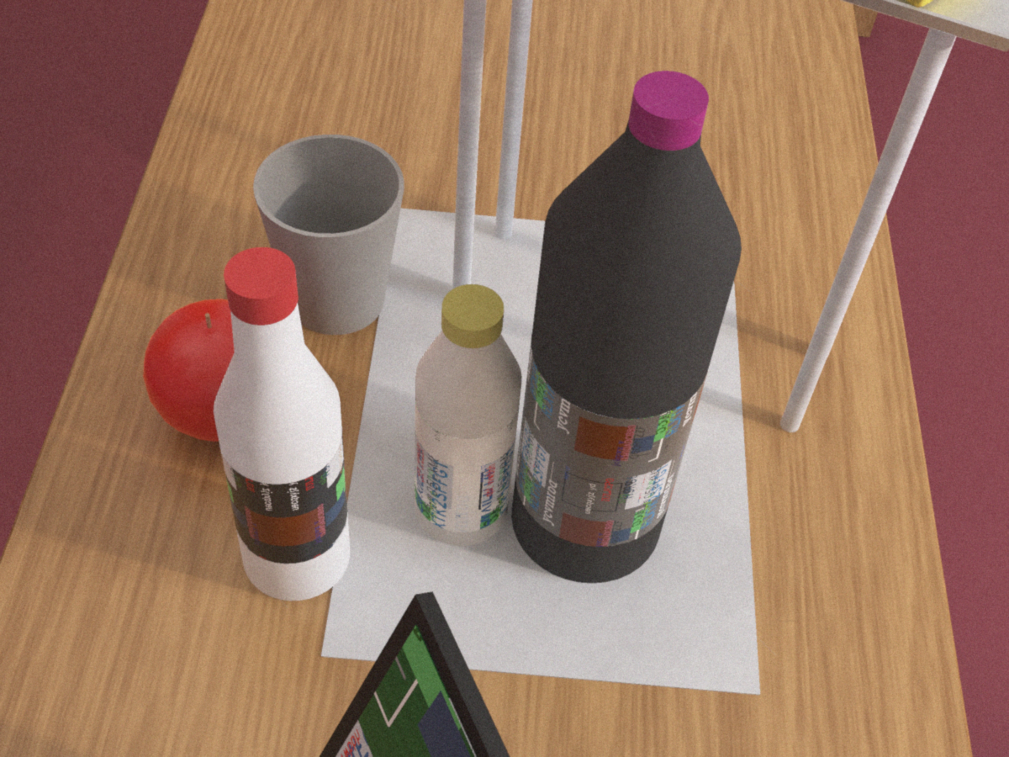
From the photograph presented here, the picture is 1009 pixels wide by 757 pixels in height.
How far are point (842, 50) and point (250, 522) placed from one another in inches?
26.11

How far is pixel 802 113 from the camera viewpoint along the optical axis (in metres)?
0.99

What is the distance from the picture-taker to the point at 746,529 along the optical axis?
752 mm

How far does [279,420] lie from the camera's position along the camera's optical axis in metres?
0.59

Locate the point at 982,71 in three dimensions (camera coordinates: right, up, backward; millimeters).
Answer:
(798, 513, -2138)

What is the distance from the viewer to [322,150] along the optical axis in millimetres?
797

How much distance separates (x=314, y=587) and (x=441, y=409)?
0.14 metres

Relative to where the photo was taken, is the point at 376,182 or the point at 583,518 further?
the point at 376,182

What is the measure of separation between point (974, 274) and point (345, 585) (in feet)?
4.55

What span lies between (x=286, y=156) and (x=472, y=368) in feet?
0.79

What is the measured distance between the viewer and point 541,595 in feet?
2.35

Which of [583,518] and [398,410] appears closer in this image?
[583,518]

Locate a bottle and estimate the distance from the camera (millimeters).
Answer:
(622, 339), 558 millimeters

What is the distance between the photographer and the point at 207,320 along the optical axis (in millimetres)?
718

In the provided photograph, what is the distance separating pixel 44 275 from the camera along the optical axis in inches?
68.23

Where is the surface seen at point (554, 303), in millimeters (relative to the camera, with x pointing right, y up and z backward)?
(22, 34, -571)

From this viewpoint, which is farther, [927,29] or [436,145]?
[927,29]

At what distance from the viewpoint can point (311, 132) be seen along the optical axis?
3.109ft
